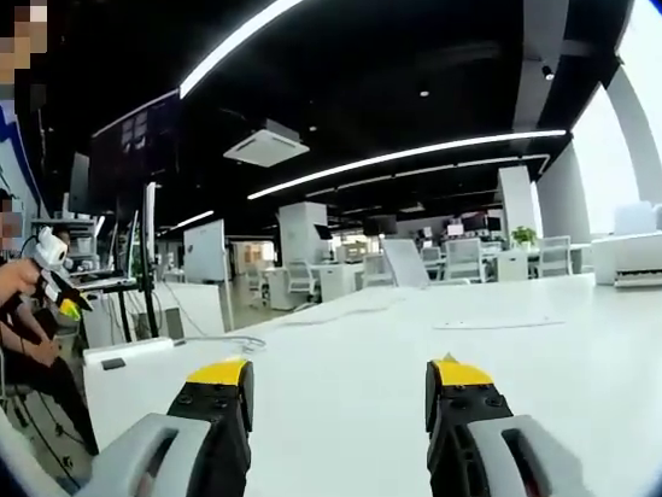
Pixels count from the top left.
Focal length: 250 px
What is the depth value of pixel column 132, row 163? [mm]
743 mm
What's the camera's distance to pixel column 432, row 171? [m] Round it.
4.42 m
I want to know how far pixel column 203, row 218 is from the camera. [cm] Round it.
457 cm
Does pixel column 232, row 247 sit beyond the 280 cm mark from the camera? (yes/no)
yes
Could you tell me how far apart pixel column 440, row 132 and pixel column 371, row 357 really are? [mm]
3889 mm
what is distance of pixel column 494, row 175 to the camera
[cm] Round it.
448 cm
